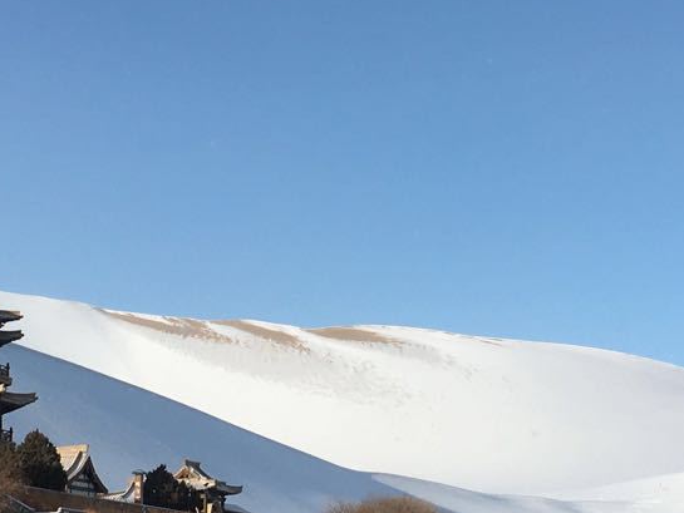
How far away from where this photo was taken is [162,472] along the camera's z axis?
6097 cm

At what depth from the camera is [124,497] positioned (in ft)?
194

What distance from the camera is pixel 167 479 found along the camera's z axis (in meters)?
60.7

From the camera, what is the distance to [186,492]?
62.6 metres

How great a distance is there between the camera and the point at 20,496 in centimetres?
4245

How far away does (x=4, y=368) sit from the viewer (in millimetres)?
58436

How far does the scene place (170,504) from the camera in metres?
59.1
